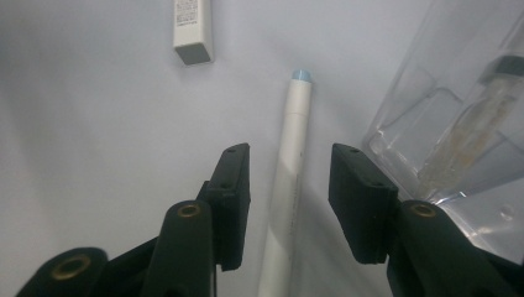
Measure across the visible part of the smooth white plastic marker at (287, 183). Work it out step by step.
Real span ≈ 1.2 cm
Opposite edges: (275, 182), (299, 185)
Span in pixels = √((299 − 275)² + (185 − 182)²) = 24 px
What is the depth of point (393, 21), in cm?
16.5
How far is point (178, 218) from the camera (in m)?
0.07
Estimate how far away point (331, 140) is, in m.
0.14
